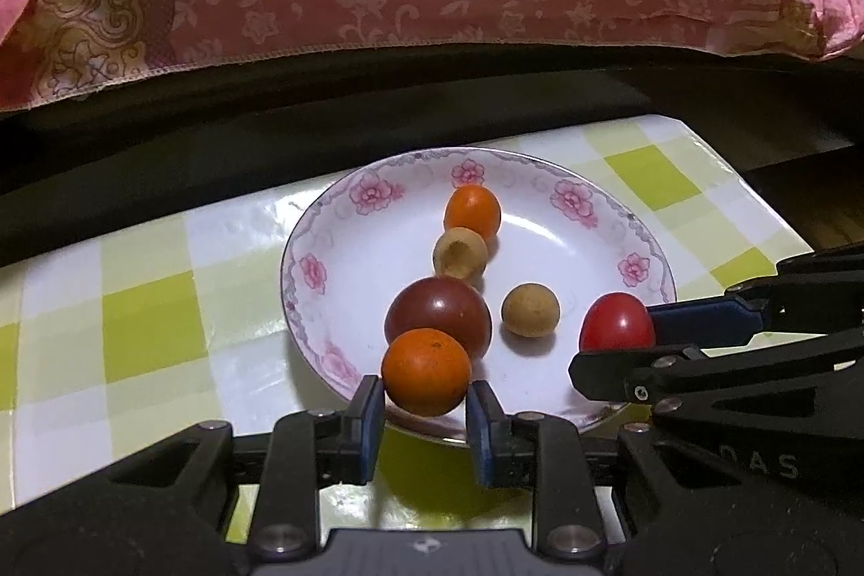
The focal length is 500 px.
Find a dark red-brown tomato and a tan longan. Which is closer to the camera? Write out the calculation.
Dark red-brown tomato: at (438, 311), depth ≈ 19.1 cm
Tan longan: at (531, 311), depth ≈ 21.6 cm
Compare the depths: 19.1 < 21.6
Answer: dark red-brown tomato
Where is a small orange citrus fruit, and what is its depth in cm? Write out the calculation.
Location: (427, 372)
Edge pixels: (406, 411), (445, 333)
Size in the image = √((445 − 406)² + (411 − 333)²) = 87 px
Actual size ≈ 2.7 cm
Distance = focal length × actual size / size in the image = 500 × 2.7 / 87 = 15.5 cm
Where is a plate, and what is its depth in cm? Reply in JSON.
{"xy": [315, 239], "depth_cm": 23.7}
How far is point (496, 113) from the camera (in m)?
0.33
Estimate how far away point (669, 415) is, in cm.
10.2
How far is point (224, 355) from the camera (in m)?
0.22
